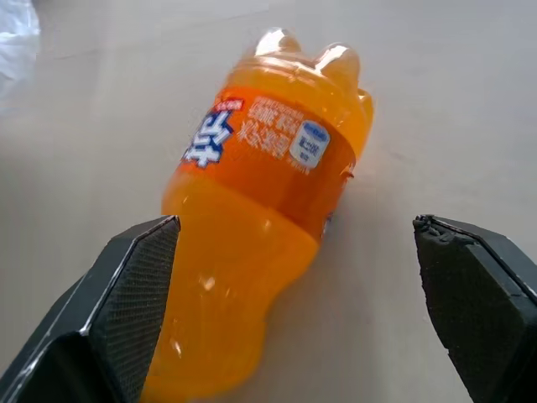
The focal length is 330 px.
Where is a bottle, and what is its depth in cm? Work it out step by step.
Pixel: (256, 185)
Opposite edges: (167, 188), (314, 255)
Size in the image = sqrt((314 - 167)**2 + (255 - 188)**2) = 162 px
Actual size ~ 5.9 cm
Depth = focal length * actual size / size in the image = 330 * 5.9 / 162 = 12.0 cm
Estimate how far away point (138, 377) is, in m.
0.070
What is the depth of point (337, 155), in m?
0.124
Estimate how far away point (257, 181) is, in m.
0.115
